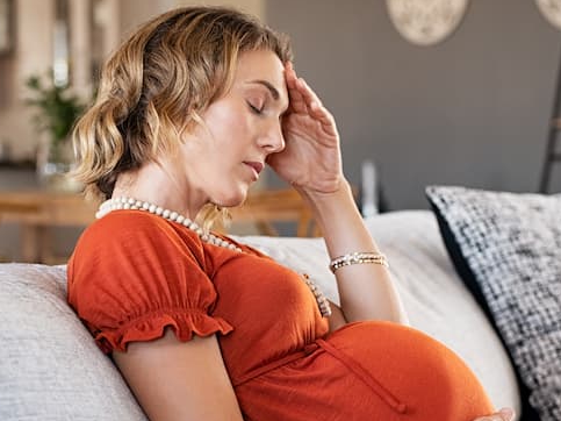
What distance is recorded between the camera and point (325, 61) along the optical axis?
25.6 feet

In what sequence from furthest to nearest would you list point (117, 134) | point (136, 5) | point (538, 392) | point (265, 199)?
point (136, 5), point (265, 199), point (538, 392), point (117, 134)

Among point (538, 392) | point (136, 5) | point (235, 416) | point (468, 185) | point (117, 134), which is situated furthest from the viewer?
point (136, 5)

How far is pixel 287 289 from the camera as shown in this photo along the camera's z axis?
1.58 meters

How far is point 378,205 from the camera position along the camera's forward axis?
23.8 feet

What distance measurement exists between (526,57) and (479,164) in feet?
2.01

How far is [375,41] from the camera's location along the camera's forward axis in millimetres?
7428

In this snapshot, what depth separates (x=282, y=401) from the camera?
1487 millimetres

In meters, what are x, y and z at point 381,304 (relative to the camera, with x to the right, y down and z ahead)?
(0.15, 0.14, 1.91)

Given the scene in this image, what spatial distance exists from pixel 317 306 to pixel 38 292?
1.27 feet

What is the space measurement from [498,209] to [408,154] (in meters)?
4.67

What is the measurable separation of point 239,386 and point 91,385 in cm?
20

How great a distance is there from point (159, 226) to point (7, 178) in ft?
23.8

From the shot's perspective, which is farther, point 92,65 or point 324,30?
point 92,65

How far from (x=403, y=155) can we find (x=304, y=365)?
5772 millimetres

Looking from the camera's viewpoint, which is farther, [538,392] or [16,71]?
[16,71]

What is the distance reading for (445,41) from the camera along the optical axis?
6989 millimetres

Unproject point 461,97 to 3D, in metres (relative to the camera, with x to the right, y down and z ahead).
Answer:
(0.95, -0.59, 6.88)

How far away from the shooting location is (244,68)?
1.68 m

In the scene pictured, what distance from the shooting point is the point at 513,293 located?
248 centimetres

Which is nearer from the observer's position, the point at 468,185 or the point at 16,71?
the point at 468,185

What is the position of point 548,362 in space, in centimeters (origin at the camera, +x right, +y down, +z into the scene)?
(51, 29, 246)

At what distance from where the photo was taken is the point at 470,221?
2511 millimetres
